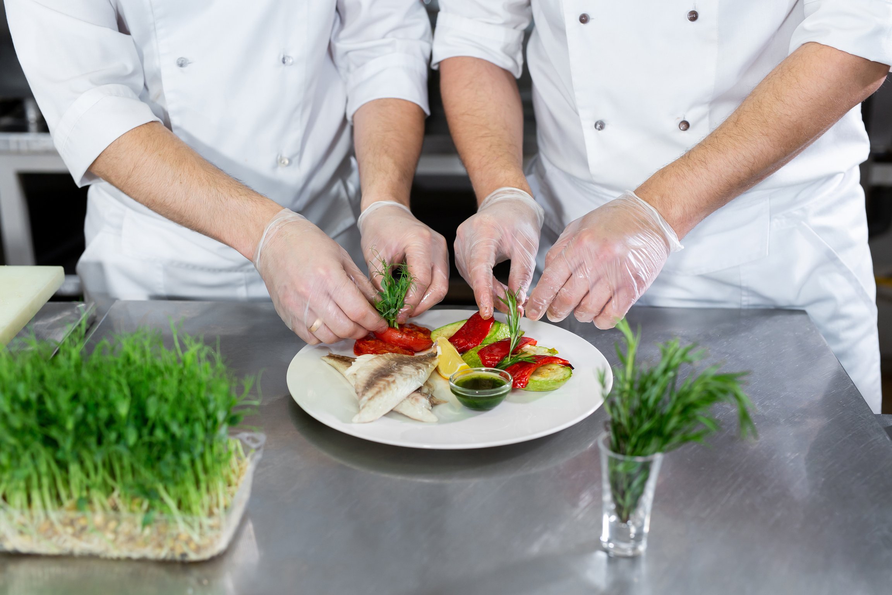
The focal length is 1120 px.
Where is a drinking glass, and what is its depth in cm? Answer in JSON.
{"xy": [626, 499], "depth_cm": 86.0}
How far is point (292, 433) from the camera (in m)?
1.036
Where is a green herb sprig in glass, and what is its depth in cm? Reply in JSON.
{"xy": [662, 410], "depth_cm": 84.7}
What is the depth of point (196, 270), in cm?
143.2
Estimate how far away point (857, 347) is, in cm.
131.5
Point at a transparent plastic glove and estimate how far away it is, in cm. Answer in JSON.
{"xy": [603, 262], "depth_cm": 116.6}
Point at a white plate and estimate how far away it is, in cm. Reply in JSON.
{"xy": [456, 417], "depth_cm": 104.2}
